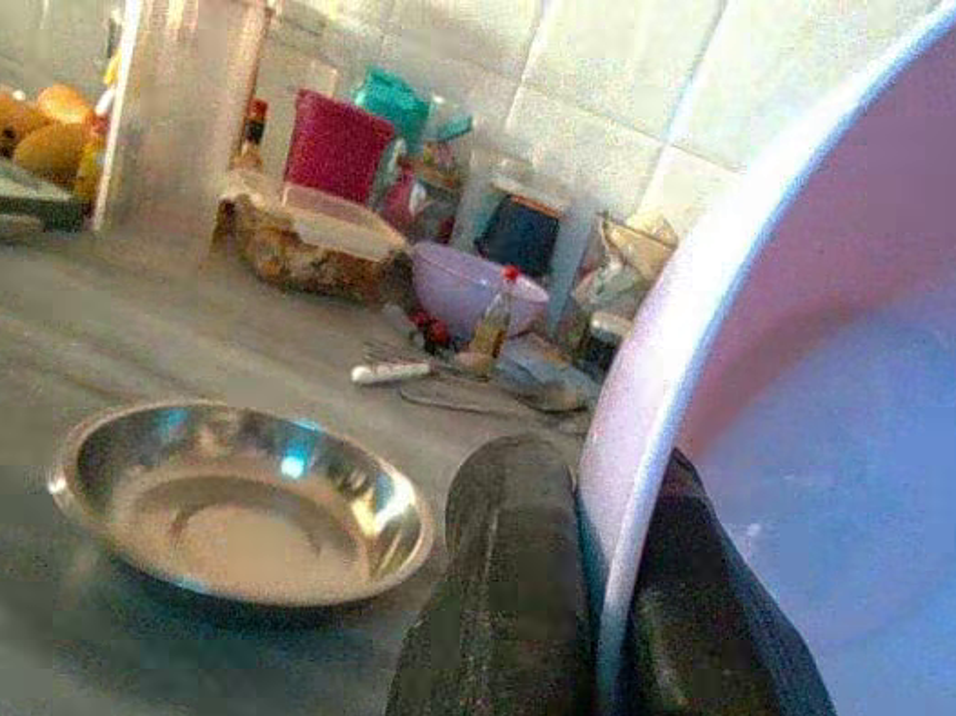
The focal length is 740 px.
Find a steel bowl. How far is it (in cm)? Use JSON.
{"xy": [237, 500], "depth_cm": 32.6}
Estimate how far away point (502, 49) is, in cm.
83.0
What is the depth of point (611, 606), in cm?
6.4
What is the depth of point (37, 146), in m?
0.637
